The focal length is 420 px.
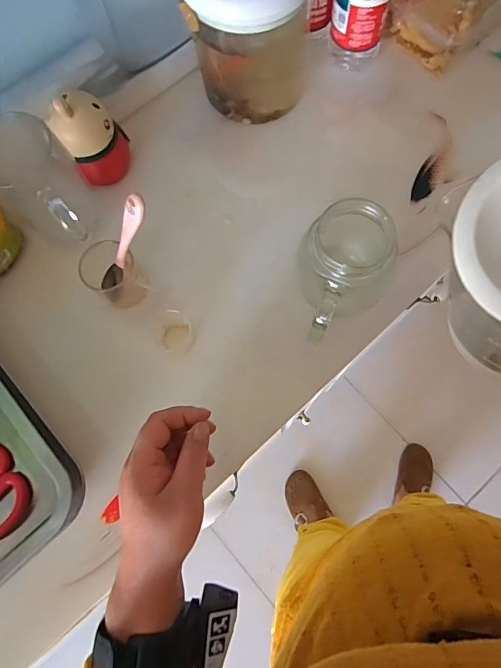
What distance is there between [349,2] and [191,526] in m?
0.538

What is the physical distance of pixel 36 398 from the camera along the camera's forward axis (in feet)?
1.796

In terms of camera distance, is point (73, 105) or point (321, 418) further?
point (321, 418)

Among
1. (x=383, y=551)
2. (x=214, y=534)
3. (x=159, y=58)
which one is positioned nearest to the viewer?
(x=383, y=551)

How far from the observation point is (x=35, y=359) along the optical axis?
541mm

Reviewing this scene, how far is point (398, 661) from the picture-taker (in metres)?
0.210

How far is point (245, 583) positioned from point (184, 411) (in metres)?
1.035

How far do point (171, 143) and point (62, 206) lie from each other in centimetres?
22.9

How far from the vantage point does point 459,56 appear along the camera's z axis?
1.714 feet

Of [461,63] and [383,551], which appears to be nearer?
[383,551]

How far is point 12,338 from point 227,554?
3.014ft

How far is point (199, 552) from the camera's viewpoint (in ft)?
3.788

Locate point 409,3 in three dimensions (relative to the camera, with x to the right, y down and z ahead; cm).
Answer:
(19.5, -40.3, 50.3)

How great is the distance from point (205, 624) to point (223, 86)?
0.525m

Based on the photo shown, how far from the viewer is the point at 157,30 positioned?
1.581 ft

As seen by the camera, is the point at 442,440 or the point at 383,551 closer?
the point at 383,551

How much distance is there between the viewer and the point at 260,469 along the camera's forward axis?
4.135 feet

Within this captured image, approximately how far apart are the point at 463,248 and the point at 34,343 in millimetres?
492

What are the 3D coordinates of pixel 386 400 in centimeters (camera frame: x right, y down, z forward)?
(42.9, 20.7, 128.4)

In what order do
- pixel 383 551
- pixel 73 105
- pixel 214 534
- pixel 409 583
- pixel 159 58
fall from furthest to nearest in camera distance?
pixel 214 534 → pixel 159 58 → pixel 73 105 → pixel 383 551 → pixel 409 583

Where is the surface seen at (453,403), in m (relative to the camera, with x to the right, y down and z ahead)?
(0.608, 0.207, 1.212)

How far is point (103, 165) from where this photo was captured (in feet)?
1.558

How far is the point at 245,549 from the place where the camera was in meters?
1.200
